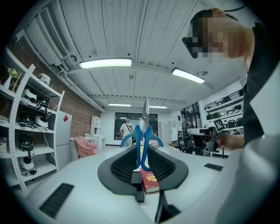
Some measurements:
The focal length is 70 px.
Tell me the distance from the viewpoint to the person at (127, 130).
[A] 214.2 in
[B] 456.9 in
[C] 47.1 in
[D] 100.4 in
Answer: [D] 100.4 in
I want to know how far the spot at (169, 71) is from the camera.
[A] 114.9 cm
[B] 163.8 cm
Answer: [B] 163.8 cm
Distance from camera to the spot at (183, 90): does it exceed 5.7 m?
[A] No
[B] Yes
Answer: [A] No
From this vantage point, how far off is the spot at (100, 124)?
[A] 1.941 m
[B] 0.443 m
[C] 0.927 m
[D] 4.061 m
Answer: [D] 4.061 m
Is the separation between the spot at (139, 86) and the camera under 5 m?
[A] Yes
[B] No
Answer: [A] Yes
